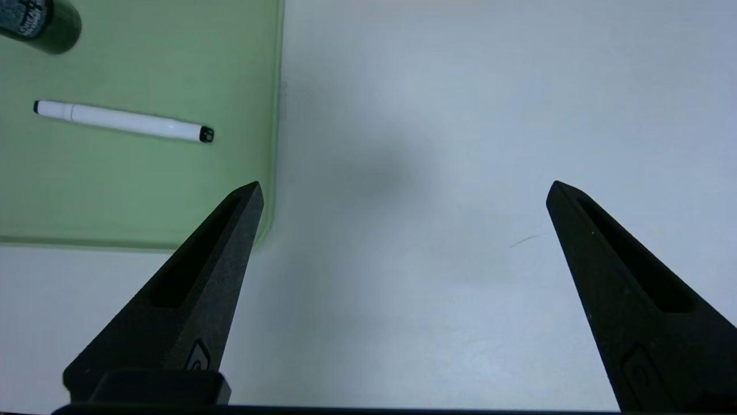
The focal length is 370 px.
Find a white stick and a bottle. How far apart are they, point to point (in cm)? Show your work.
White stick: at (83, 114), depth ≈ 30.3 cm
Bottle: at (39, 22), depth ≈ 28.7 cm
Difference across the image ≈ 7.0 cm
Depth difference = 30.3 - 28.7 = 1.6 cm
Straight-line distance = √(difference across the image² + depth difference²) = √(7.0² + 1.6²) = 7.2 cm
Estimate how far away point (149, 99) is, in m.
0.315
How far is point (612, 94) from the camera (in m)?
0.290
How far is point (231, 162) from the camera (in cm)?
30.8
